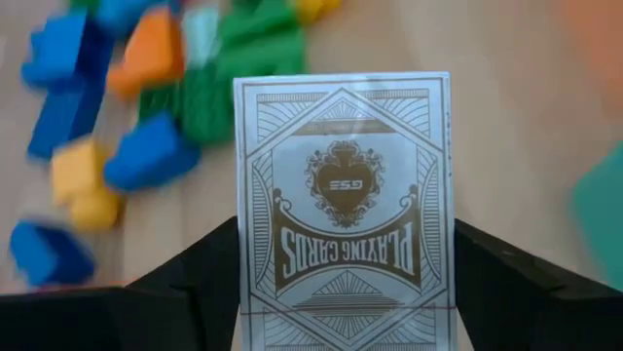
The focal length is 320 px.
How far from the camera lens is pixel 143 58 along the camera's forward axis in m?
0.238

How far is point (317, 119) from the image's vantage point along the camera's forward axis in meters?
0.101

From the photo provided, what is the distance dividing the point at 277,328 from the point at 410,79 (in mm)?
87

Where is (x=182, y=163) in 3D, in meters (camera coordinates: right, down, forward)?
(-0.093, -0.010, 0.224)

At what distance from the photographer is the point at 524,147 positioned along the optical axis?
0.205 meters

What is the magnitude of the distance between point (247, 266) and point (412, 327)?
52mm

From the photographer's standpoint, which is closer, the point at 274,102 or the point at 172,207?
the point at 274,102

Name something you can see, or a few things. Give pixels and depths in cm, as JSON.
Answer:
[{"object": "pack", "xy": [347, 199], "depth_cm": 9.8}]

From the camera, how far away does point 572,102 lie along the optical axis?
0.687 feet

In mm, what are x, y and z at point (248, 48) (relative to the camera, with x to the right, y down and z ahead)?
(-47, -93, 227)

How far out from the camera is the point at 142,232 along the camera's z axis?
0.736 feet

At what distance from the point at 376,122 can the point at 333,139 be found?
1.5cm

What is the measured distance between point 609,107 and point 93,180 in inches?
13.66

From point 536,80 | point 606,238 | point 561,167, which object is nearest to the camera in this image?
point 606,238

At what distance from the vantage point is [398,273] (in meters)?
0.094

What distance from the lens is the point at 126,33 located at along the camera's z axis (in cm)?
28.1

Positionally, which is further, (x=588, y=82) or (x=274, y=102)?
(x=588, y=82)

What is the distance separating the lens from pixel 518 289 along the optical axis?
0.068 m
